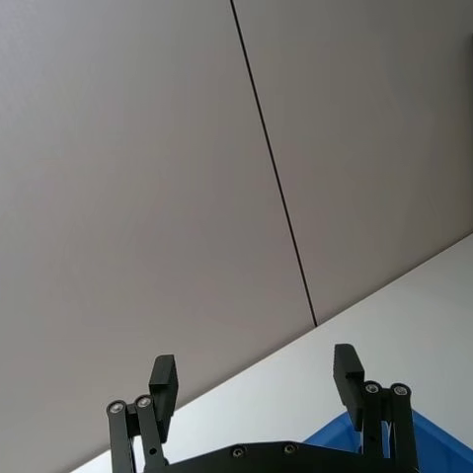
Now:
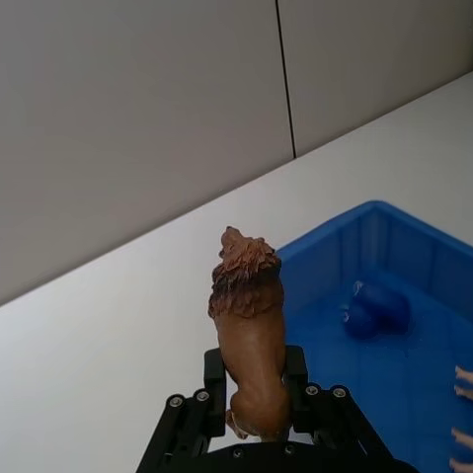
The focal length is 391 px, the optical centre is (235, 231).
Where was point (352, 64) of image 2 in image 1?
[360, 237]
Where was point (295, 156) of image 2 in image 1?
[316, 324]
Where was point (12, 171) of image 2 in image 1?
[51, 365]
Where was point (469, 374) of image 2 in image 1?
out of view
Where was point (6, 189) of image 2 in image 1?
[45, 381]
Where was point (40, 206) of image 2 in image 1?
[74, 395]
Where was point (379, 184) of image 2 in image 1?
[398, 357]
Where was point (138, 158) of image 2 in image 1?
[164, 342]
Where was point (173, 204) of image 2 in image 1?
[197, 383]
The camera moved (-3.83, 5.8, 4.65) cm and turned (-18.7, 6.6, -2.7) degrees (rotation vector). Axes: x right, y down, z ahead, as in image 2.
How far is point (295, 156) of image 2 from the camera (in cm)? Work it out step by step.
Match in image 1: (316, 324)
Lens distortion: small
Without the rotation = (316, 324) rotated by (18.7, -6.6, 2.7) degrees = (267, 197)
Parallax in y = 197 - 156 = 41 px
Pixels from centre = 197 - 231 = -34 px
Depth = (focal length * move down - pixels from centre * move ahead) / parallax = (391 * 5.8 - (-34) * 4.65) / 41 = (2267.8 - (-158.1)) / 41 = 2425.9 / 41 = 59.2 cm
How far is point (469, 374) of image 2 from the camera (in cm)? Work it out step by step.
Match in image 1: out of view, so can't triangulate
Depth by eye ≈ 25.0 cm
